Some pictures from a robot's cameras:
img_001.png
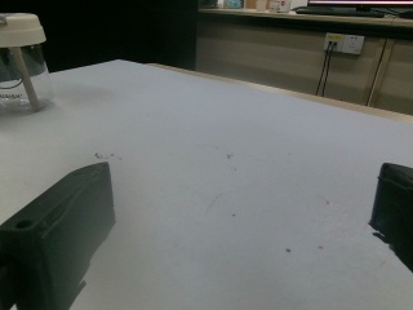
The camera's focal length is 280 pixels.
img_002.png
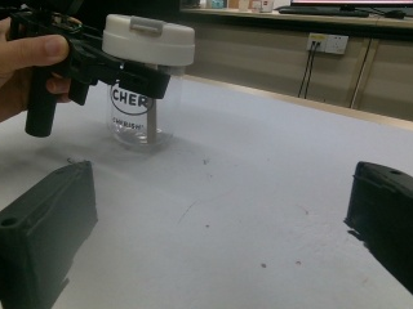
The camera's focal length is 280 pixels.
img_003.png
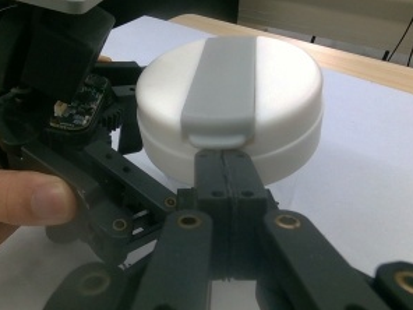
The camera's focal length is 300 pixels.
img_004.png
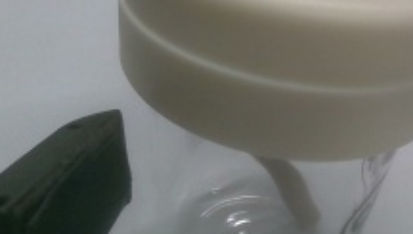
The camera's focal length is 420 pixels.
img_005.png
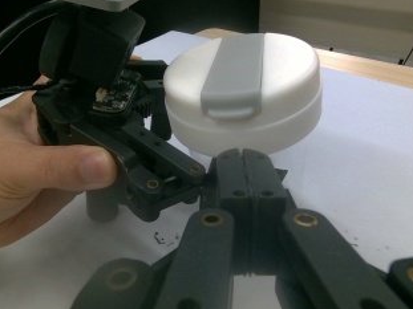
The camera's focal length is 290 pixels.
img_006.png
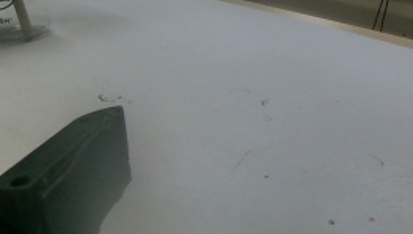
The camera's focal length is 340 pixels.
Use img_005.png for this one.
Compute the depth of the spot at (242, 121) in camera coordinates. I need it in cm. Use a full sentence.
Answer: Seen from the camera, the spot at (242, 121) lies at a depth of 12.1 centimetres.
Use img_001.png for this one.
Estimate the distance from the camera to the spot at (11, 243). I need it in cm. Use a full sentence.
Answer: The camera is separated from the spot at (11, 243) by 5.8 centimetres.
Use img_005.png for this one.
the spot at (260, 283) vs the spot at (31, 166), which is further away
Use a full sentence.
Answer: Comparing the spot at (260, 283) with the spot at (31, 166), the object at greater depth is the spot at (260, 283).
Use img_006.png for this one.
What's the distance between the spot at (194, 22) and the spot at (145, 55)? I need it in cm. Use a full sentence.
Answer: The distance of the spot at (194, 22) from the spot at (145, 55) is about 11.9 centimetres.
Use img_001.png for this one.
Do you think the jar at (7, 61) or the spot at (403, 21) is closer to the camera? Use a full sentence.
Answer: Depth-wise, of the jar at (7, 61) and the spot at (403, 21), the nearer is the jar at (7, 61).
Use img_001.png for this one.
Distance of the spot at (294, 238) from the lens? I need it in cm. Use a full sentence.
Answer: The camera is separated from the spot at (294, 238) by 18.5 centimetres.
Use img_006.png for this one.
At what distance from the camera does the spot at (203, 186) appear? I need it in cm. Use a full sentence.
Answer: The spot at (203, 186) sits 20.3 centimetres from the camera.
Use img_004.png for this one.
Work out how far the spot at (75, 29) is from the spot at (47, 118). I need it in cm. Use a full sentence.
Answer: The segment joining the spot at (75, 29) and the spot at (47, 118) has a length of 9.3 centimetres.
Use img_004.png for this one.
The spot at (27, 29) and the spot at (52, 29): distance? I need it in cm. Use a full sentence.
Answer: The Euclidean distance from the spot at (27, 29) to the spot at (52, 29) measures 1.5 centimetres.
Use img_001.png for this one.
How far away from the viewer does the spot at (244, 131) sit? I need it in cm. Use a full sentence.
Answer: The spot at (244, 131) appears at a camera distance of 33.0 centimetres.
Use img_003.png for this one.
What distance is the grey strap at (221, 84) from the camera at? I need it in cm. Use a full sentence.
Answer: The z-distance from the camera to the grey strap at (221, 84) is 10.6 centimetres.
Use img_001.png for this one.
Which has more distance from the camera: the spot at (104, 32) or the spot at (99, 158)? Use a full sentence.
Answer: Looking at the spot at (99, 158) and the spot at (104, 32), the one further back is the spot at (104, 32).
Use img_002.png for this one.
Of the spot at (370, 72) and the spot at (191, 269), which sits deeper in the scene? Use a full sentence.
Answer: Depth comparison of the spot at (370, 72) and the spot at (191, 269): the farther is the spot at (370, 72).
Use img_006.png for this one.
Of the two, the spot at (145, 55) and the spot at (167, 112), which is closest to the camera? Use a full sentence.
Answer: Comparing the spot at (145, 55) with the spot at (167, 112), the nearer to the camera is the spot at (167, 112).
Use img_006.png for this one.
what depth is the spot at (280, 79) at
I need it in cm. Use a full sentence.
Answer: Relative to the camera, the spot at (280, 79) sits at a depth of 31.1 centimetres.
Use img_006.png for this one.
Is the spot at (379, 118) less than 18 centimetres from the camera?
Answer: No
